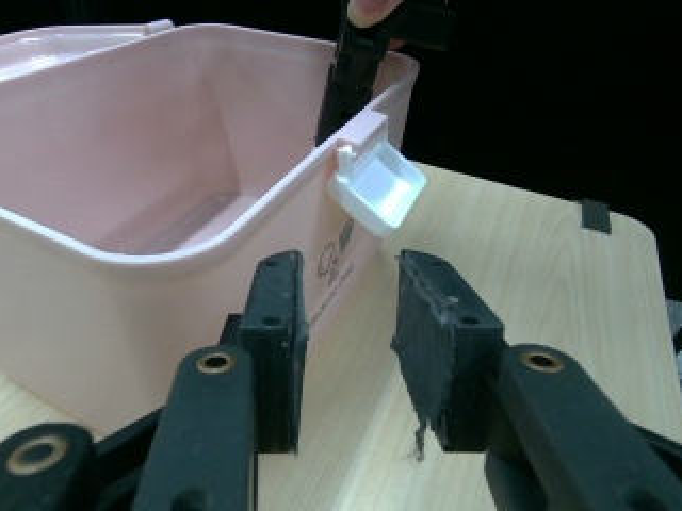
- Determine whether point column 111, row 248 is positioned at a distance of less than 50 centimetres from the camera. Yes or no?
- Yes.
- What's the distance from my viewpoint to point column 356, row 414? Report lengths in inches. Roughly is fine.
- Around 9 inches.
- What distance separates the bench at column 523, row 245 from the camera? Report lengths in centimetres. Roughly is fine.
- Around 35 centimetres.
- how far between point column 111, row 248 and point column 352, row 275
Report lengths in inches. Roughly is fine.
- It comes to 6 inches.
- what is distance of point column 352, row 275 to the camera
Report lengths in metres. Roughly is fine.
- 0.26 metres, roughly.
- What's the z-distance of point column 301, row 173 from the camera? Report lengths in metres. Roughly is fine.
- About 0.15 metres from the camera.
